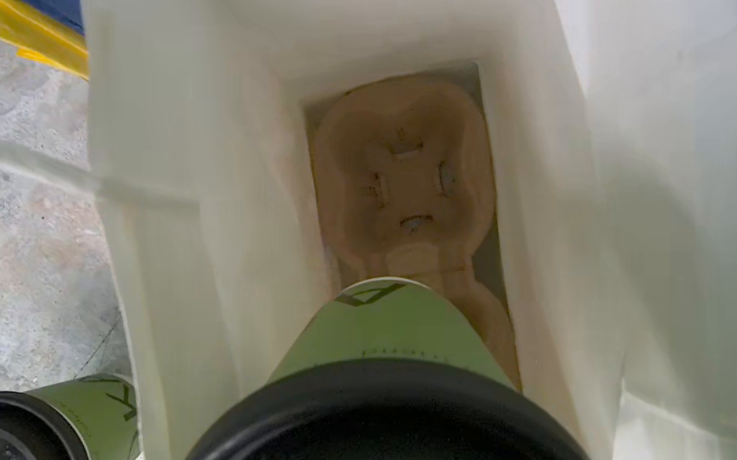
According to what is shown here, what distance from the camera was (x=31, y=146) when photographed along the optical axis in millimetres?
399

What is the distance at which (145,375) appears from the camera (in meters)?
0.127

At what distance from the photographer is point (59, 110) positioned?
397 mm

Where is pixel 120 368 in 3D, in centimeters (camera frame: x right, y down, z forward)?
(-18.3, 9.8, 39.1)

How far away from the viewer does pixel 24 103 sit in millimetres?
400

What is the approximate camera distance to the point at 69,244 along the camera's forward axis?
0.395m

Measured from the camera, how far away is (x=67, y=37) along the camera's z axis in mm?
337

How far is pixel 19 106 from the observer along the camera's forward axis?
0.400 m

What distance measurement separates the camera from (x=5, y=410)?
28.0 centimetres

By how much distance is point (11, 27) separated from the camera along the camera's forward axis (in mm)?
327
